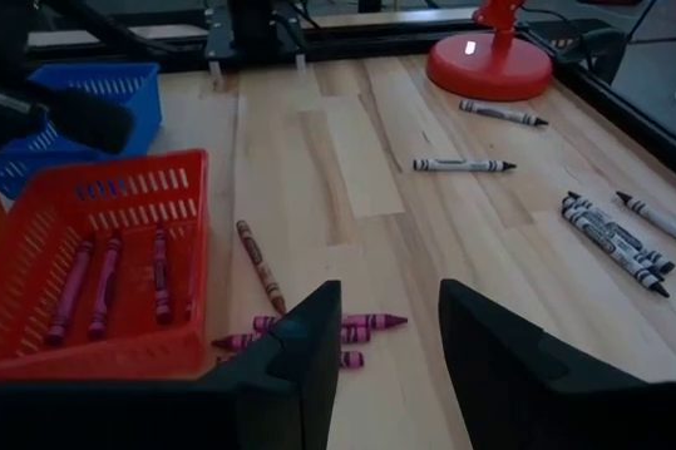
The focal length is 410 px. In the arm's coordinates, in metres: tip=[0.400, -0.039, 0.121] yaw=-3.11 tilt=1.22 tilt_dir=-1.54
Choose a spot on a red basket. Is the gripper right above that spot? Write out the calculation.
Red basket: at (84, 271)
Going straight down, the gripper lands: below the picture
Gap right in the picture ≈ -0.191 m
Gap up in the picture ≈ 0.116 m
Picture right, in the arm's axes = (cos(yaw), sin(yaw)) = (cos(-3.11), sin(-3.11)) = (-1.000, -0.032)
Picture up, in the arm's axes = (-sin(yaw), cos(yaw)) = (0.032, -1.000)
Move = gap right × picture right + gap up × picture up = -0.191 × (-1.000, -0.032) + 0.116 × (0.032, -1.000) = (0.195, -0.110) m
Goal = tip + move = (0.400, -0.039) + (0.195, -0.110) = (0.595, -0.149) m
Length of the move = √(0.195² + (-0.110)²) = 0.224 m
Lined up (within 0.02 m)? 0.224 ≥ 0.02, so no
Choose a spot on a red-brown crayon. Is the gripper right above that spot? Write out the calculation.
Red-brown crayon: at (260, 266)
Going straight down, the gripper lands: below the picture
Gap right in the picture ≈ -0.074 m
Gap up in the picture ≈ 0.124 m
Picture right, in the arm's axes = (cos(yaw), sin(yaw)) = (cos(-3.11), sin(-3.11)) = (-1.000, -0.032)
Picture up, in the arm's axes = (-sin(yaw), cos(yaw)) = (0.032, -1.000)
Move = gap right × picture right + gap up × picture up = -0.074 × (-1.000, -0.032) + 0.124 × (0.032, -1.000) = (0.078, -0.122) m
Goal = tip + move = (0.400, -0.039) + (0.078, -0.122) = (0.478, -0.161) m
Length of the move = √(0.078² + (-0.122)²) = 0.145 m
Lined up (within 0.02 m)? 0.145 ≥ 0.02, so no
